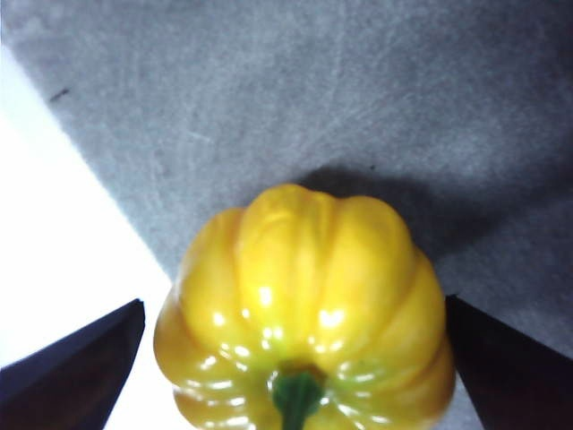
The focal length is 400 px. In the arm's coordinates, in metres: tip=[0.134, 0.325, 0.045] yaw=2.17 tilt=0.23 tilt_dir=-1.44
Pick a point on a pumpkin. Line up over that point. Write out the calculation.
Pumpkin: at (304, 313)
Spot straight below the gripper: (296, 310)
Offset right in the picture ~ 0.008 m
Offset up in the picture ~ 0.017 m
Picture right, in the arm's axes = (cos(yaw), sin(yaw)) = (cos(2.17), sin(2.17)) = (-0.564, 0.826)
Picture up, in the arm's axes = (-sin(yaw), cos(yaw)) = (-0.826, -0.564)
Move = offset right * picture right + offset up * picture up = 0.008 * (-0.564, 0.826) + 0.017 * (-0.826, -0.564) = (-0.019, -0.003) m
New position = tip + move = (0.134, 0.325) + (-0.019, -0.003) = (0.115, 0.322) m
Distance to move = sqrt((-0.019)**2 + (-0.003)**2) = 0.019 m
Lined up before moving (within 0.02 m)? 0.019 < 0.02, so yes
